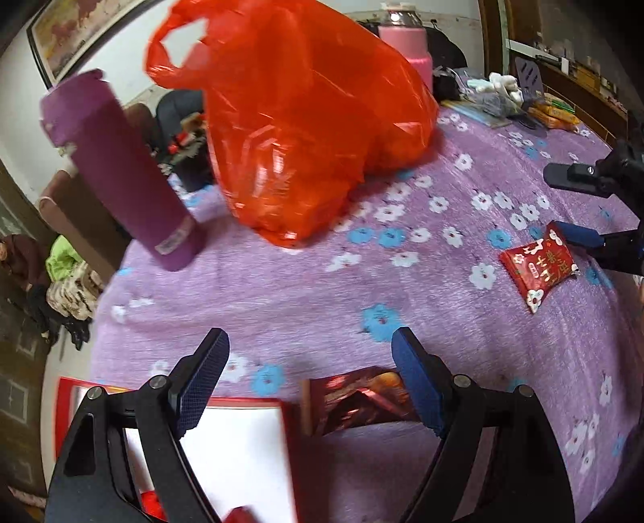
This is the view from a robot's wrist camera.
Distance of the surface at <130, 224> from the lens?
177 millimeters.

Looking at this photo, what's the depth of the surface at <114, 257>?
944 millimeters.

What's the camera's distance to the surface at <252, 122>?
177 millimeters.

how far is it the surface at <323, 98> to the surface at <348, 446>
231 millimeters.

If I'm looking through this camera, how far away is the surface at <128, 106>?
1101 millimeters.

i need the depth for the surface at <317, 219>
199 millimeters.

